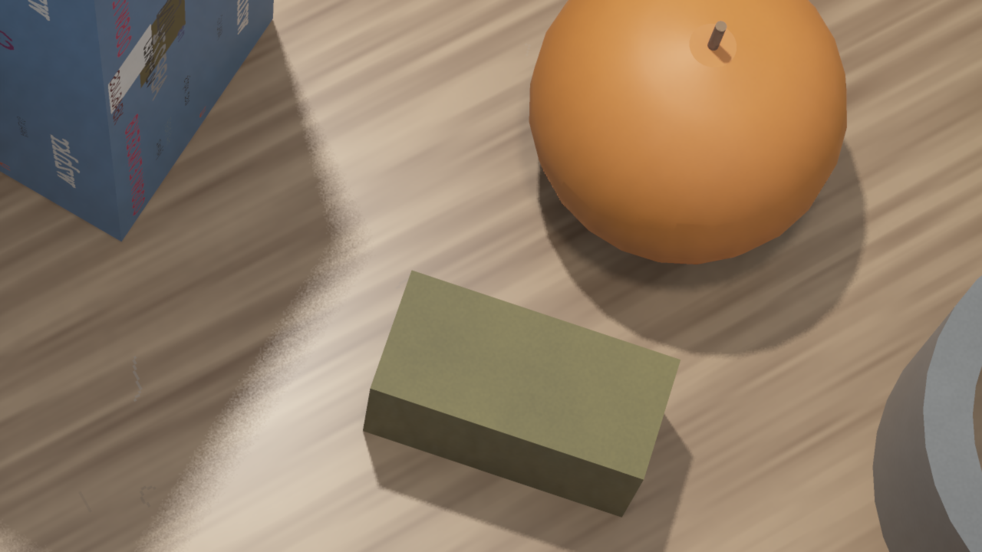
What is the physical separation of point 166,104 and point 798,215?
0.478 feet

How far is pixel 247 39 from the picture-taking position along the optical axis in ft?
2.06

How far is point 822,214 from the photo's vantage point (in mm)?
640

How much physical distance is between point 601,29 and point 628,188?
0.118 ft

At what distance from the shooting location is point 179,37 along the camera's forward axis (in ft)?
1.86

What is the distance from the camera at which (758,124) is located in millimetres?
576

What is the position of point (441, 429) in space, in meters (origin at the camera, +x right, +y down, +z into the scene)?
(-0.011, 0.035, 0.590)

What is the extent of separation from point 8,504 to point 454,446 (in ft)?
0.34

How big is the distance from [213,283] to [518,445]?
0.09 meters

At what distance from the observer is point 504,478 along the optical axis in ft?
2.00

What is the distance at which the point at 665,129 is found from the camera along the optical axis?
57.5 centimetres

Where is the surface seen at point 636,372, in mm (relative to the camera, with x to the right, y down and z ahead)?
(32, 22, 585)

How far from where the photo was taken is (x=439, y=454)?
0.61 meters

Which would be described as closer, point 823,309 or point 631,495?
point 631,495

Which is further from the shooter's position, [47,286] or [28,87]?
[47,286]

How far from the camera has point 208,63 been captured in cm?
60.5

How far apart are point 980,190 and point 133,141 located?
21.0 centimetres

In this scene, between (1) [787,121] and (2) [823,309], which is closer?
(1) [787,121]

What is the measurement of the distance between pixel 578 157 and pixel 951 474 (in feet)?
0.35

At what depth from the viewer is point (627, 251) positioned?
607 millimetres

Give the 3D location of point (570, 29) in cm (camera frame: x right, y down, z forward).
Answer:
(1.8, -5.5, 59.1)
